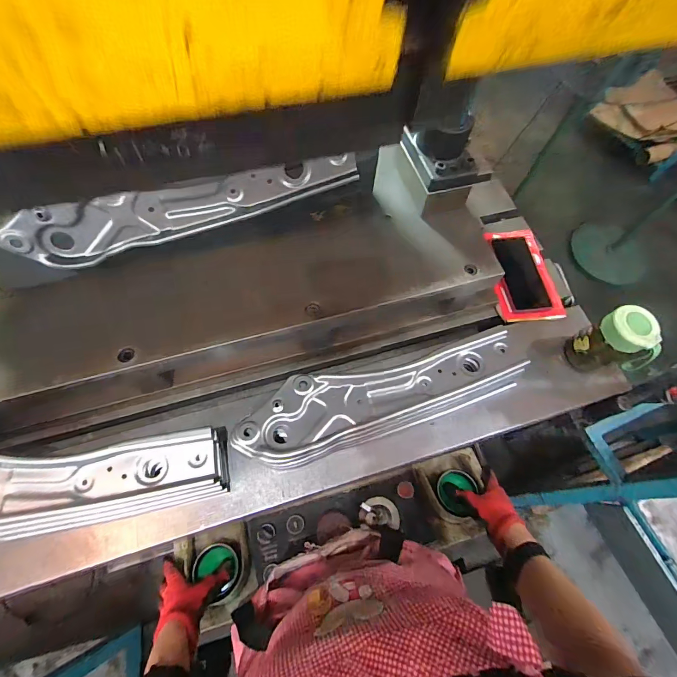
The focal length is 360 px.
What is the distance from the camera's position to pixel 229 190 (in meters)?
0.469

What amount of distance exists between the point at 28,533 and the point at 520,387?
2.403 feet

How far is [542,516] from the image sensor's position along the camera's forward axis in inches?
51.34

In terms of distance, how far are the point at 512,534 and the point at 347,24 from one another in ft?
1.988

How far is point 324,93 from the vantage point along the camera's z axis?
0.450ft

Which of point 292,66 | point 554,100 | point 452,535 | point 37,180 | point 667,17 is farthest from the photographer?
point 554,100

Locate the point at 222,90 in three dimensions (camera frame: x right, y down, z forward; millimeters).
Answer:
(-40, -85, 125)

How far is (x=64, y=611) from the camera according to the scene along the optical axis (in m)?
1.223

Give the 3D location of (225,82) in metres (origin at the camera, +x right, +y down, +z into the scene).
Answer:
(-0.038, -0.086, 0.123)

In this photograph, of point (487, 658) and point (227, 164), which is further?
point (227, 164)

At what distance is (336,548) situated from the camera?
1.710ft

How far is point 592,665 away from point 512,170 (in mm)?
2348

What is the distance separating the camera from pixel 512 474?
1.461 meters

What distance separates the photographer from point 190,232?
1.630ft

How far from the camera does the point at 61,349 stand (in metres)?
0.453

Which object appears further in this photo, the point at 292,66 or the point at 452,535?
the point at 452,535

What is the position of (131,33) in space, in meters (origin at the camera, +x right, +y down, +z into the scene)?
(-0.059, -0.087, 0.105)

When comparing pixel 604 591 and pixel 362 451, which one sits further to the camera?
pixel 604 591

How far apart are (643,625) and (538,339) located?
124.9cm

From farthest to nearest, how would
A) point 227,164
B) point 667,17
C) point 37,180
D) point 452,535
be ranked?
1. point 452,535
2. point 227,164
3. point 37,180
4. point 667,17

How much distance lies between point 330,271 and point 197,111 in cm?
41.4

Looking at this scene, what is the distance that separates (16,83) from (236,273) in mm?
429

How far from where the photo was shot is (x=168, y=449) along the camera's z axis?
0.505m
